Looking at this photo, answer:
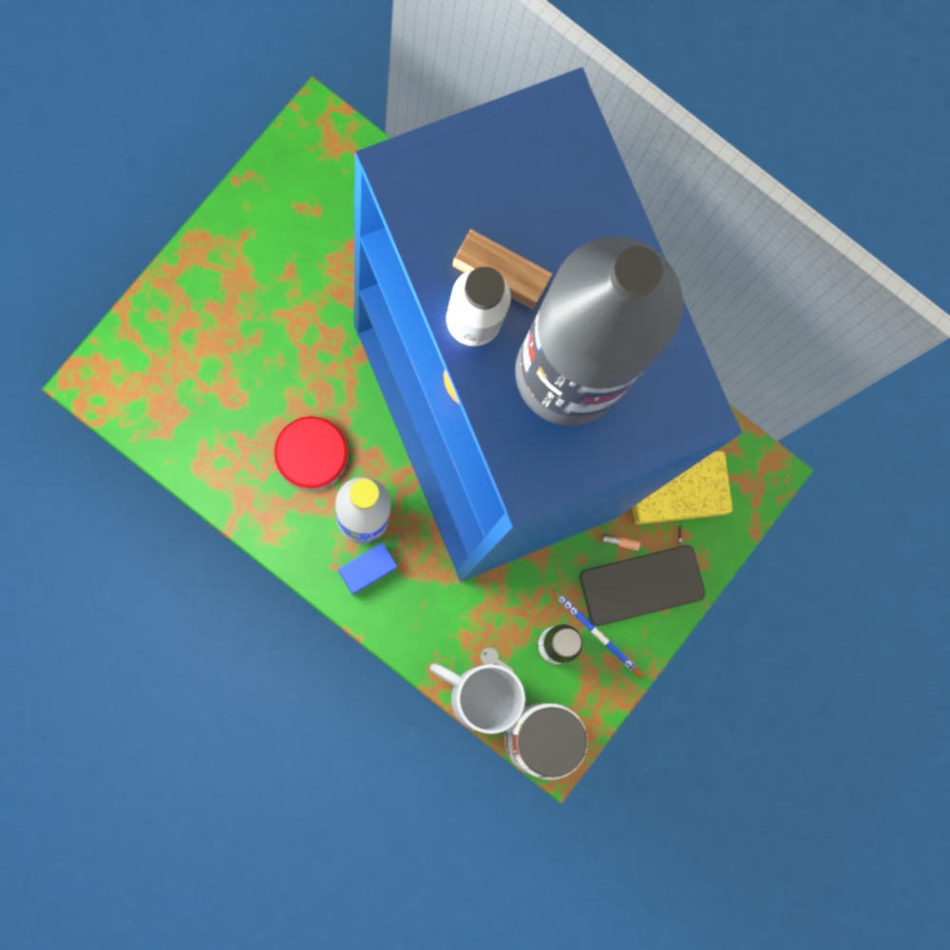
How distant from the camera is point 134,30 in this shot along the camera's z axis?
101.73 inches

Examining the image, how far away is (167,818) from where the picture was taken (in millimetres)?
2418

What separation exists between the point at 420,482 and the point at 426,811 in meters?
0.767

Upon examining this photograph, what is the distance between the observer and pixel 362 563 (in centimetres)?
182.6

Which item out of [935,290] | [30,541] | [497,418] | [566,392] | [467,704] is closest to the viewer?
[566,392]

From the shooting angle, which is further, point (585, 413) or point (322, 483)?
point (322, 483)

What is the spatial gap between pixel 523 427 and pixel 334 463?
607 millimetres

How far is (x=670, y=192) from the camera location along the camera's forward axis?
199.1 cm

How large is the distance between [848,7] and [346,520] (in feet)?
4.869

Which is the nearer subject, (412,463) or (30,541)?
(412,463)

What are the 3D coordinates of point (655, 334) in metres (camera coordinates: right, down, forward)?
(0.117, -0.091, 1.035)

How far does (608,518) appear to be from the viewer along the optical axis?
181.6 centimetres

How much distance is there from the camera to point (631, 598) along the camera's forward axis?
6.167 ft

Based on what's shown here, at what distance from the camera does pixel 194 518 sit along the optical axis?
248.4 centimetres

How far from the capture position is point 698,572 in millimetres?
1890

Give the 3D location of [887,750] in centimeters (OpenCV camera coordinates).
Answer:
(65.0, 43.3, 251.7)

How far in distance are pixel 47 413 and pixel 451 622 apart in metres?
0.930
